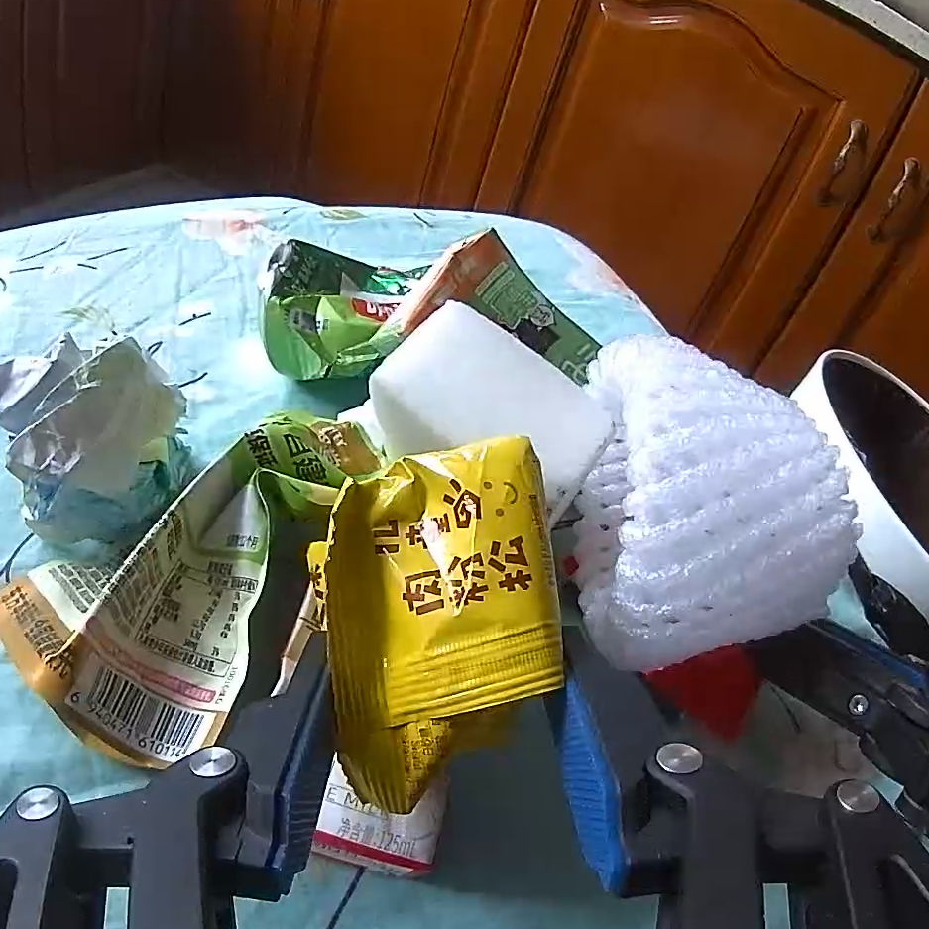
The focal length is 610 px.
**Reading across the image the way English is read, which one comes earlier, the green packet at column 328, row 317 or the flattened pouch?**
The flattened pouch

**Starting at the flattened pouch and applying the offset to the yellow packet at column 447, row 585 twice, on which side of the yellow packet at column 447, row 585 do you land, right or left?**
Right

**If the only one of the green packet at column 328, row 317 and the white foam block at column 487, row 397 left unmoved is the one nearest the lens, is the green packet at column 328, row 317 left unmoved?**
No

